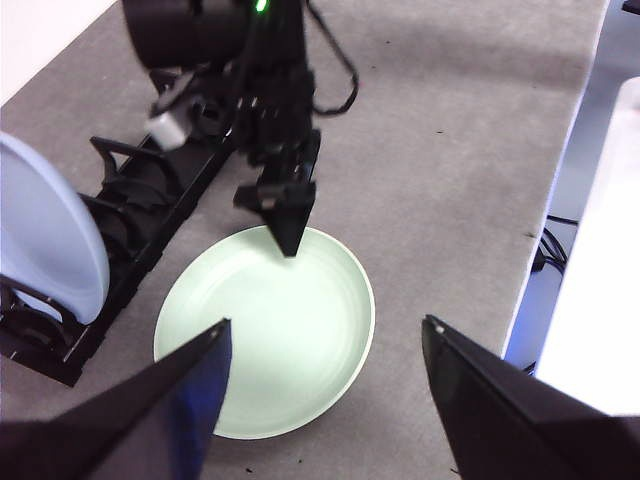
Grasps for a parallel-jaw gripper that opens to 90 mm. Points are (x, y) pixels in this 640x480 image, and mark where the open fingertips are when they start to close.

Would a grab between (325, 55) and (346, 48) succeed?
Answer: Yes

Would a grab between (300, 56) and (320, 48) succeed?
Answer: No

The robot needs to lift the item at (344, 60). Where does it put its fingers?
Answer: [[328, 61], [348, 52]]

